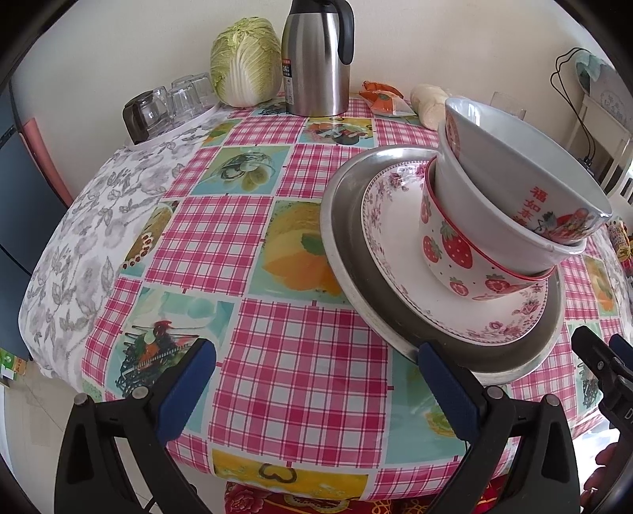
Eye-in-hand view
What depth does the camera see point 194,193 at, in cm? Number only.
27.7
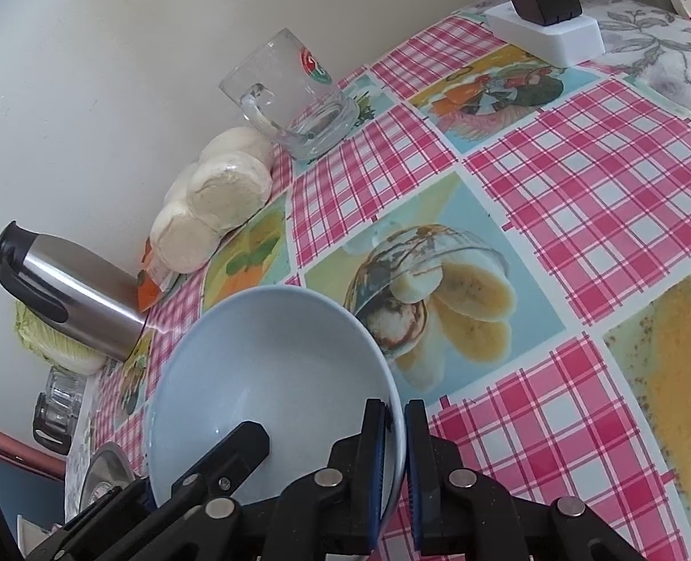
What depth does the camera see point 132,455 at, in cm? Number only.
29.9
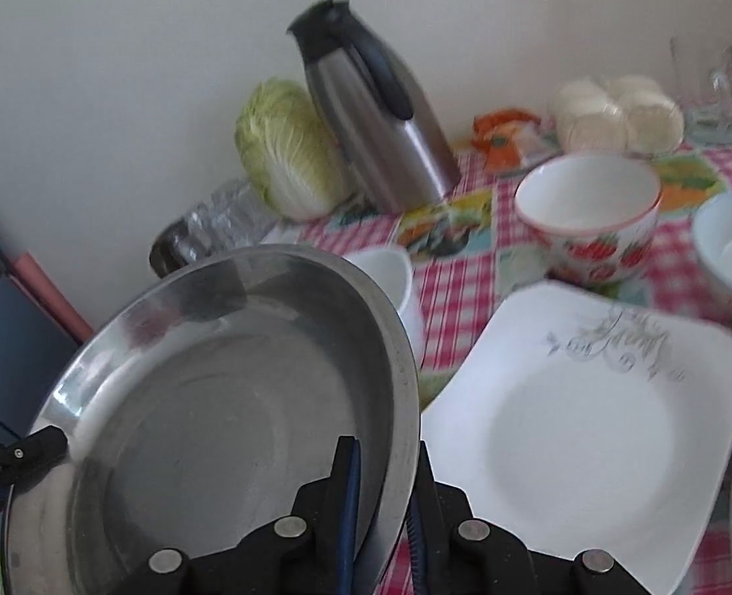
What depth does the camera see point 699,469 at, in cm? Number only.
12.9
